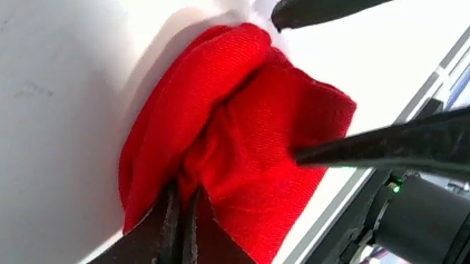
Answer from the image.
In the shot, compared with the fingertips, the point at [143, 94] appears higher.
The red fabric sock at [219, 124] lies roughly 2.9 centimetres from the fingertips.
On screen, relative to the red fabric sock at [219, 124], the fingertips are lower.
